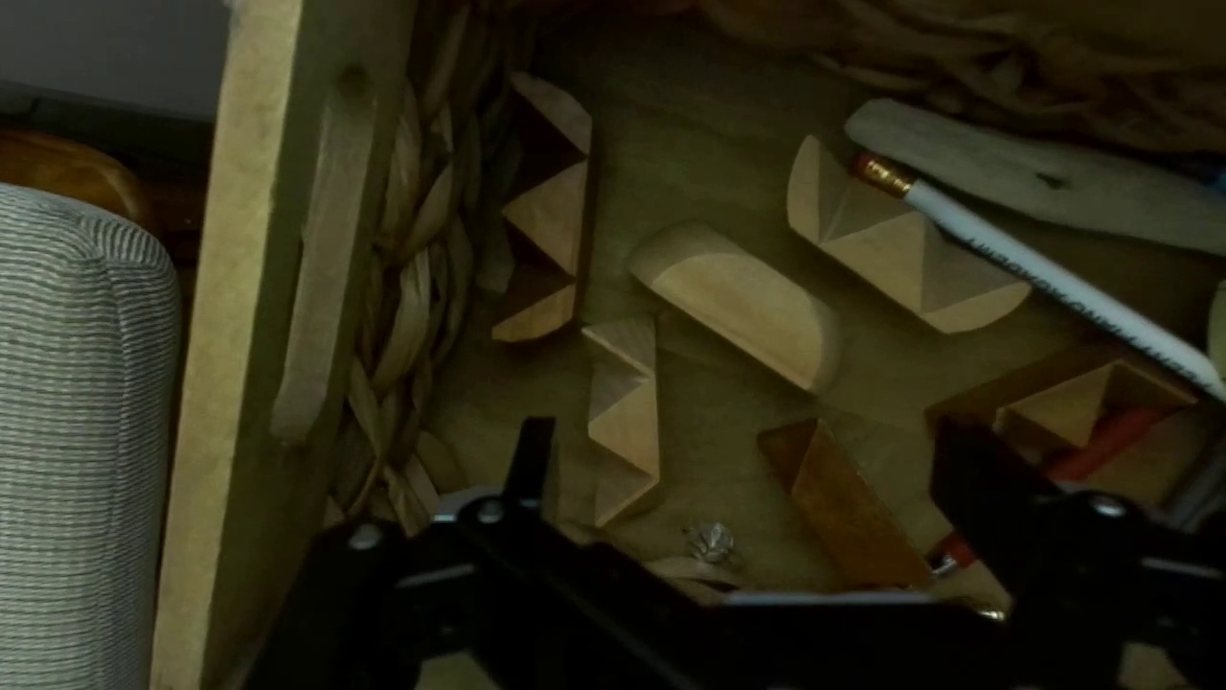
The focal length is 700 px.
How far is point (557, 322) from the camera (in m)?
0.205
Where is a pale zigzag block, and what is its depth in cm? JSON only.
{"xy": [627, 423], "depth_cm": 20.9}
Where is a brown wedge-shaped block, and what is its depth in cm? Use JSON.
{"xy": [848, 509], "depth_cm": 20.9}
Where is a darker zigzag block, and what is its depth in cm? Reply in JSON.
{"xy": [560, 220], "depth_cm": 19.7}
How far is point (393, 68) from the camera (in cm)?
14.5
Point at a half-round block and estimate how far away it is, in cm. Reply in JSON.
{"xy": [737, 307], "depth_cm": 19.8}
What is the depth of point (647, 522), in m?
0.239
